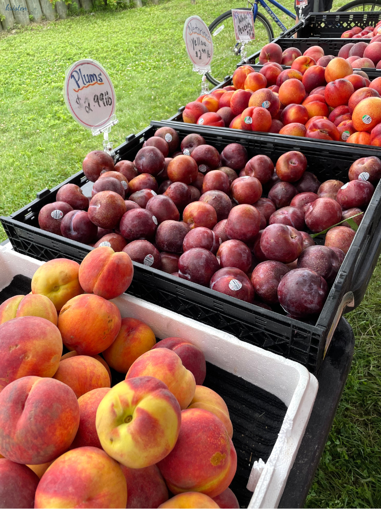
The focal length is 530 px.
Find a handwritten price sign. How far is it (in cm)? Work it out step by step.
Pixel: (89, 94)
Endpoints: (81, 60), (98, 128)
Size in pixels = √((98 − 81)² + (128 − 60)²) = 70 px
Real size ≈ 17.0 cm
Depth = focal length × real size ÷ size in pixels = 530 × 17.0 ÷ 70 = 128.7 cm
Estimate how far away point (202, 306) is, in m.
1.010
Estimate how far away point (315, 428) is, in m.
0.945
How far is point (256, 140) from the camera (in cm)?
129.3
